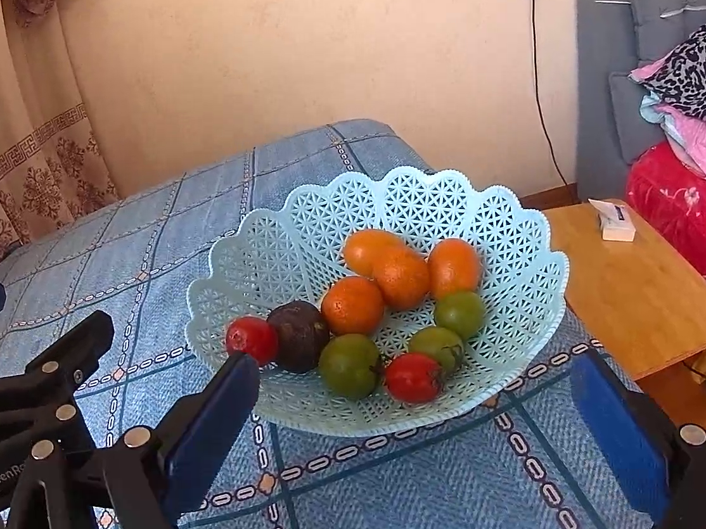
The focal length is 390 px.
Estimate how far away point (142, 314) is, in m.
0.29
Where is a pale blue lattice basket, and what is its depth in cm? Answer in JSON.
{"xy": [283, 254], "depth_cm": 27.4}
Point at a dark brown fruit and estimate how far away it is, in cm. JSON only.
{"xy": [301, 329], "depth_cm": 20.0}
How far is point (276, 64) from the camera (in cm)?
101.7
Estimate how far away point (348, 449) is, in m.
0.17
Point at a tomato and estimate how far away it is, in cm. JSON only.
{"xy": [248, 334], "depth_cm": 18.2}
